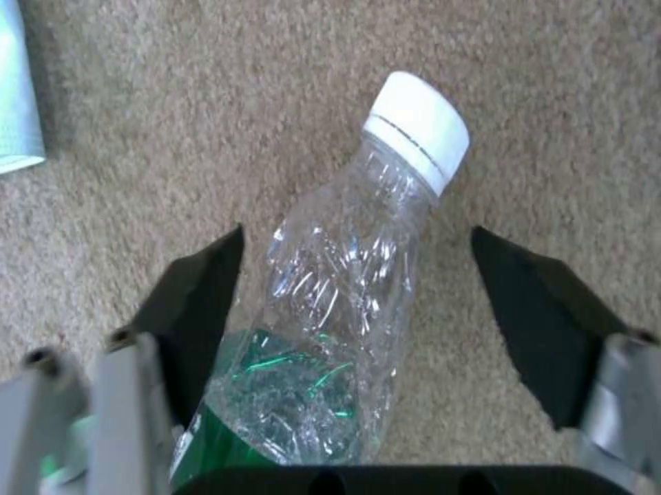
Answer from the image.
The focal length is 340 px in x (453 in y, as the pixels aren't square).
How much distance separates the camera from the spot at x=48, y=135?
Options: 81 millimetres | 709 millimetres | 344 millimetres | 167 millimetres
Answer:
167 millimetres
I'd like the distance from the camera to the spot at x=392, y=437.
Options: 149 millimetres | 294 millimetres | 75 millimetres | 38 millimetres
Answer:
149 millimetres
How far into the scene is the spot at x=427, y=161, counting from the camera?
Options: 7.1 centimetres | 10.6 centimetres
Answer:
10.6 centimetres
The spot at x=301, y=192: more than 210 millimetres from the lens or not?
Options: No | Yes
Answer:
No
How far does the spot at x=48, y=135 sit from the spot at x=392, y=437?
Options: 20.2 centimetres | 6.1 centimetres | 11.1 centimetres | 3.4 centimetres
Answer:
20.2 centimetres
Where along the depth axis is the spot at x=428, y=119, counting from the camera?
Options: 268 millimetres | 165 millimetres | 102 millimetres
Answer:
102 millimetres
